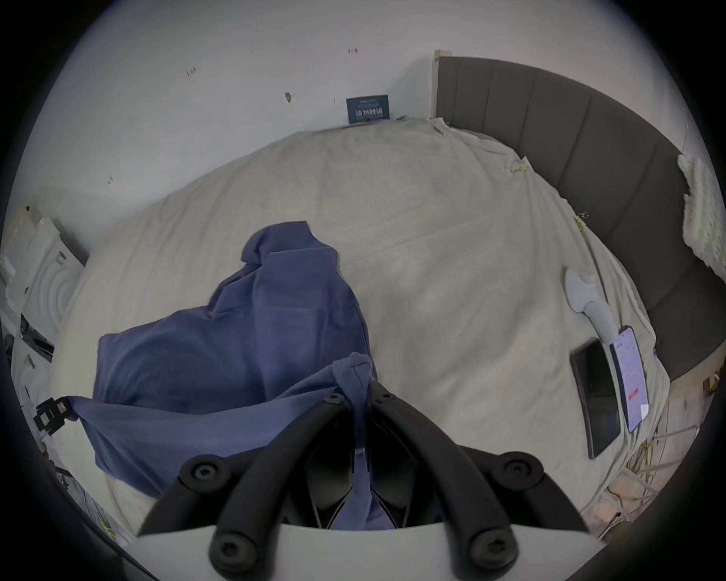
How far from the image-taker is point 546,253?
9.63 inches

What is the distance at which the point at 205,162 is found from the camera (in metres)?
0.650

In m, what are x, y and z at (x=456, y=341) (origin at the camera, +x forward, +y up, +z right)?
(0.208, -0.052, 0.097)

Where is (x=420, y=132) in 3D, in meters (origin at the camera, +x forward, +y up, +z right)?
(0.530, 0.489, 0.175)

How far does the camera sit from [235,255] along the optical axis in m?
0.308

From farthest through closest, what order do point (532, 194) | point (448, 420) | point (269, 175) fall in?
point (269, 175)
point (532, 194)
point (448, 420)

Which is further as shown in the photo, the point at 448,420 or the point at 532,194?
the point at 532,194

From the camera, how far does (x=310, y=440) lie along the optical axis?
0.195 feet

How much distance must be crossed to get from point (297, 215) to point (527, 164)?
1.773ft

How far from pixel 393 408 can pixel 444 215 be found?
300mm

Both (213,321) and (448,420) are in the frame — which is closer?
(448,420)

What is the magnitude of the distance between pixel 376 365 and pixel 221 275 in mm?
268

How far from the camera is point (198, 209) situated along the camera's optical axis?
43.1 centimetres

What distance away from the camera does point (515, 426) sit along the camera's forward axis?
0.156 metres

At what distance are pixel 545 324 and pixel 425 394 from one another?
0.176m

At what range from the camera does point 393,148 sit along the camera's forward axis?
18.20 inches

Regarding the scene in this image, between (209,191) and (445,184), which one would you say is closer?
(445,184)

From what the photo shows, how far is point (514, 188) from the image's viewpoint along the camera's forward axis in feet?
1.085

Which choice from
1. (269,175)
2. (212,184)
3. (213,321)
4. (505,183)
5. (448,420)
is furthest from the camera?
(212,184)

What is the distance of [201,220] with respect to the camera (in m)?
0.395

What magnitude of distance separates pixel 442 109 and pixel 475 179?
21.18 inches

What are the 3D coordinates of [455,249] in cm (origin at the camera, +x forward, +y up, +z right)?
(26.7, 5.6, 12.3)

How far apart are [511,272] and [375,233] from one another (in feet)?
0.640
